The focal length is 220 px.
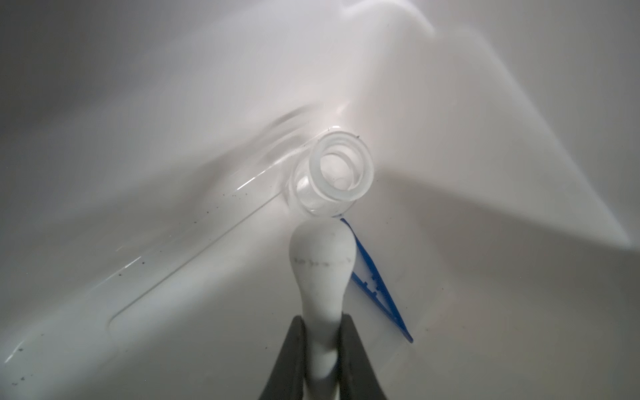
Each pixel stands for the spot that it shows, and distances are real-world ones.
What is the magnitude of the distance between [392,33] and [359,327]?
19.4cm

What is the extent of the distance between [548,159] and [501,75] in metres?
0.044

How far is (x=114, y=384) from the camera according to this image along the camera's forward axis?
14.0 centimetres

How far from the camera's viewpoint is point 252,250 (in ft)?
0.565

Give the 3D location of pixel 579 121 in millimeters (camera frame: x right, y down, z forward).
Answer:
(107, -30, 93)

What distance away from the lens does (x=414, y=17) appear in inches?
4.55

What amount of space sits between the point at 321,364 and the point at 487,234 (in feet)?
0.462

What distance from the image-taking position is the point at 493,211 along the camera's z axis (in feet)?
0.460

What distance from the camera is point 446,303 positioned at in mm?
205

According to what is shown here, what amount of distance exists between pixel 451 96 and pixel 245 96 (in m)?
0.109

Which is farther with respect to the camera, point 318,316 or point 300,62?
point 300,62

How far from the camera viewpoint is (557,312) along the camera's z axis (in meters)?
0.135

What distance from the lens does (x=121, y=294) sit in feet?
0.487

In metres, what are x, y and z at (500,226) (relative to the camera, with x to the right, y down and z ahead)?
(0.114, 0.016, 0.142)

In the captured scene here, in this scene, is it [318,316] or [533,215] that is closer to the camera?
[318,316]

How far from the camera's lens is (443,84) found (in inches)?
4.87

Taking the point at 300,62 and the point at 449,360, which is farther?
the point at 449,360

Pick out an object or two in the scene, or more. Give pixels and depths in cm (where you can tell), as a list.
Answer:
- blue tweezers (377, 280): 18.9 cm
- small glass flask (341, 169)
- white pestle (322, 256): 7.7 cm
